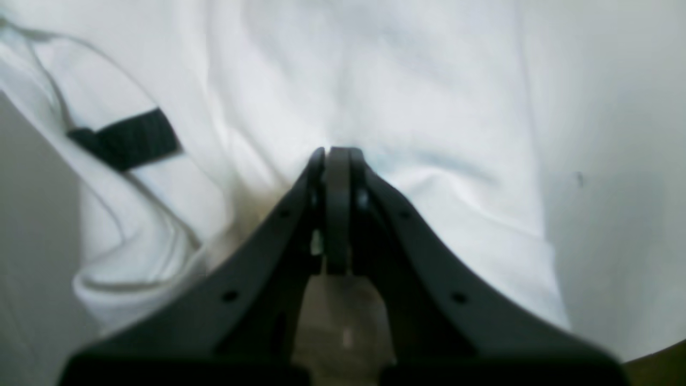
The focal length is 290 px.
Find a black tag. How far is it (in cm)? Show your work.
Location: (126, 138)
Edges: (91, 152), (173, 131)
Apparent size = √((173 - 91)² + (152 - 131)²) = 85 px
Actual size ≈ 4.4 cm
Depth = focal length × actual size / apparent size = 290 × 4.4 / 85 = 15.0 cm
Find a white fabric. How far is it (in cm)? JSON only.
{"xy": [407, 96], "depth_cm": 13.2}
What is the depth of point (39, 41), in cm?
14.7
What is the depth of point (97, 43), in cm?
14.8
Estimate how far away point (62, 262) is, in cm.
16.3
